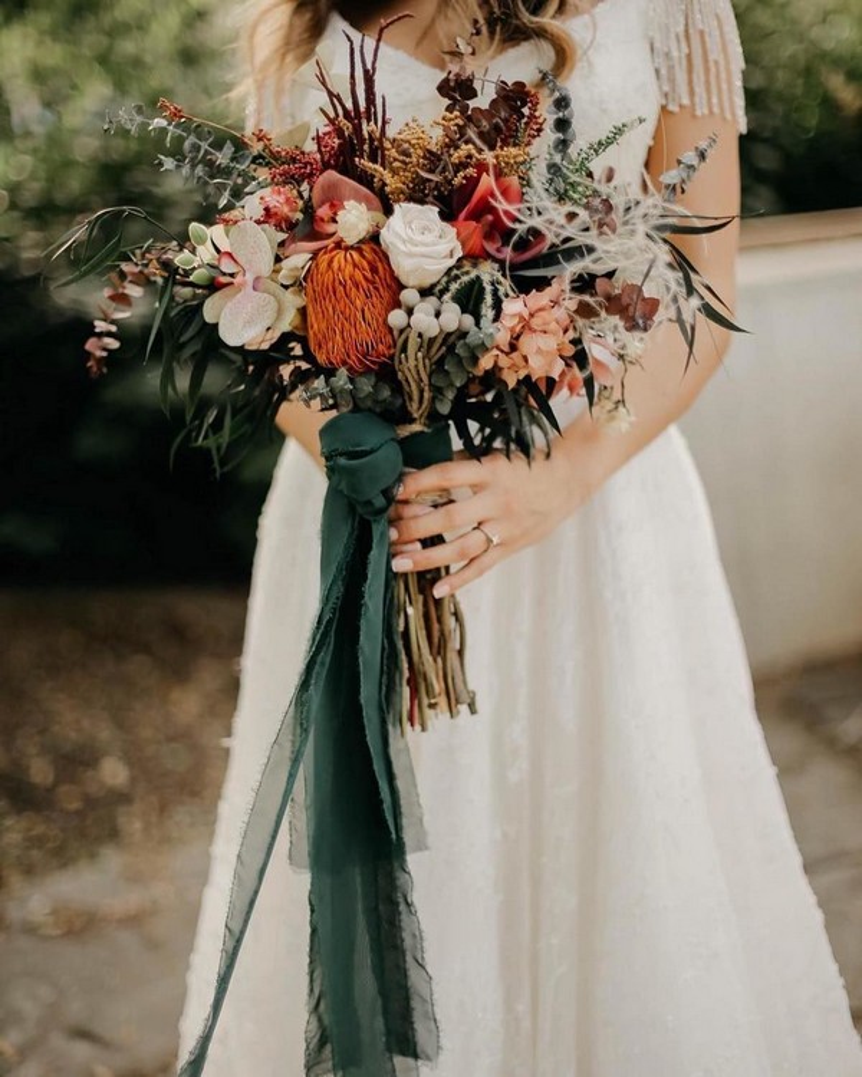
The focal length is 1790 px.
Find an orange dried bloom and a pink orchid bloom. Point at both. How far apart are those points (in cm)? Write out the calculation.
Orange dried bloom: at (351, 306), depth ≈ 140.5 cm
Pink orchid bloom: at (249, 289), depth ≈ 144.1 cm
Gap across the image ≈ 8.5 cm
Depth gap = 144.1 − 140.5 = 3.6 cm
Distance = √(gap across the image² + depth gap²) = √(8.5² + 3.6²) = 9.2 cm
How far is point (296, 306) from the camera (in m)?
1.447
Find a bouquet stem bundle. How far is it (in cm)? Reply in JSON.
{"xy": [431, 651], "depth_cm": 162.1}
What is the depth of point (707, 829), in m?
1.804
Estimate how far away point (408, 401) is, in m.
1.474
